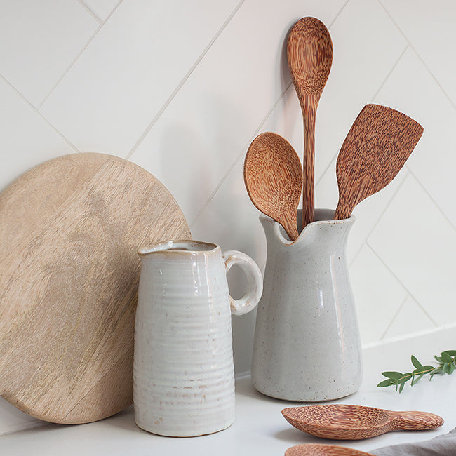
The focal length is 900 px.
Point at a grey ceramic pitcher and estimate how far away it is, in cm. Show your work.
Location: (306, 314)
Edge pixels: (305, 400), (318, 209)
Apparent size = √((318 − 305)² + (400 − 209)²) = 191 px
Physical size ≈ 19.3 cm
Distance = focal length × physical size ÷ apparent size = 900 × 19.3 ÷ 191 = 90.9 cm
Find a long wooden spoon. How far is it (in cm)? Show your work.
Location: (308, 89)
Edge pixels: (304, 226), (310, 17)
Apparent size = √((310 − 304)² + (226 − 17)²) = 209 px
Physical size ≈ 23.0 cm
Distance = focal length × physical size ÷ apparent size = 900 × 23.0 ÷ 209 = 99.0 cm
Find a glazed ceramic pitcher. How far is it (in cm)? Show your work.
Location: (186, 337)
Edge pixels: (177, 436), (196, 242)
Apparent size = √((196 − 177)² + (436 − 242)²) = 195 px
Physical size ≈ 18.0 cm
Distance = focal length × physical size ÷ apparent size = 900 × 18.0 ÷ 195 = 83.1 cm
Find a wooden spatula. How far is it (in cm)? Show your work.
Location: (373, 153)
Edge pixels: (334, 218), (398, 111)
Apparent size = √((398 − 334)² + (218 − 111)²) = 125 px
Physical size ≈ 13.0 cm
Distance = focal length × physical size ÷ apparent size = 900 × 13.0 ÷ 125 = 93.6 cm
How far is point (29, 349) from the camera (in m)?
0.831
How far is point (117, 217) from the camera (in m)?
0.877
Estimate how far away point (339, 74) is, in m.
1.056
